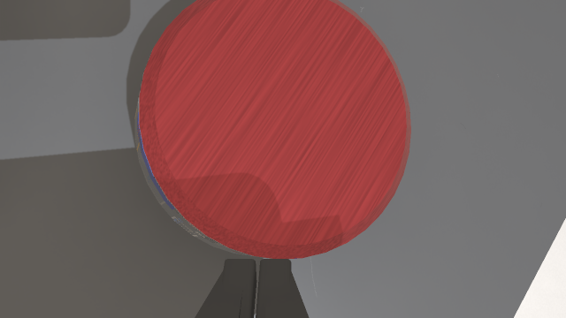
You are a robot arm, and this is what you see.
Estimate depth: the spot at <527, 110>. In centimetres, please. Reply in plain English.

The photo places the spot at <527, 110> at a depth of 22.7 cm.

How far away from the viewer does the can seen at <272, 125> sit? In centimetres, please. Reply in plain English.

The camera is separated from the can seen at <272, 125> by 15.5 cm.

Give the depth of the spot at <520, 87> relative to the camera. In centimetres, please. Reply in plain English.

The range from the camera to the spot at <520, 87> is 22.8 cm.

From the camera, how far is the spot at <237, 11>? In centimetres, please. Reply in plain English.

The distance from the camera to the spot at <237, 11> is 15.6 cm.

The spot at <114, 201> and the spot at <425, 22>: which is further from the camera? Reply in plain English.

Of the pair the spot at <114, 201> and the spot at <425, 22>, the one farther out is the spot at <425, 22>.

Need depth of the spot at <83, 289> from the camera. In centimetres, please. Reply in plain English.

The spot at <83, 289> is at a depth of 16.6 cm.

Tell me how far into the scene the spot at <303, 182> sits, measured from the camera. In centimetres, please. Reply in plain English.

Measured from the camera, the spot at <303, 182> is 15.5 cm away.

